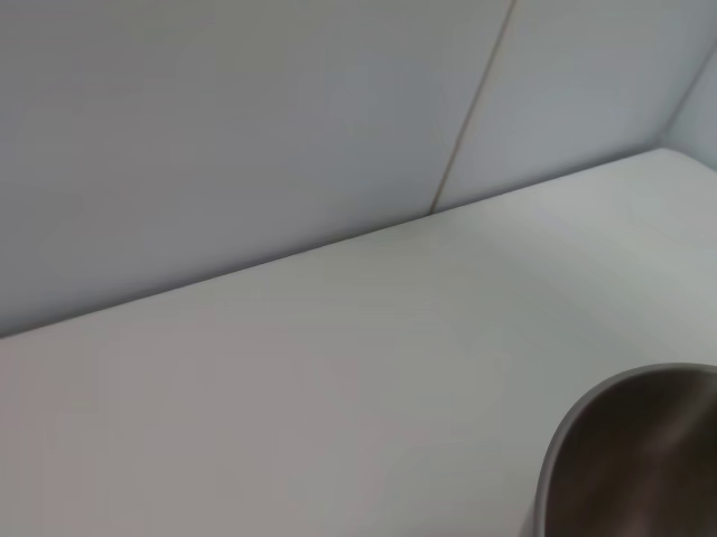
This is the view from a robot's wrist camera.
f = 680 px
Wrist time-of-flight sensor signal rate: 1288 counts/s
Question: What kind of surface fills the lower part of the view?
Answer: It is a plain, smooth white surface that meets a pale wall.

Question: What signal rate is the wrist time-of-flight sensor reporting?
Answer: The sensor is reporting a signal rate of 1288 counts/s.

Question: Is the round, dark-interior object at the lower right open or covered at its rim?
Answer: Open

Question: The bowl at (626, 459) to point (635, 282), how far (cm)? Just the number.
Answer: 23.8

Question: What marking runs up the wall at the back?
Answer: A thin brownish line

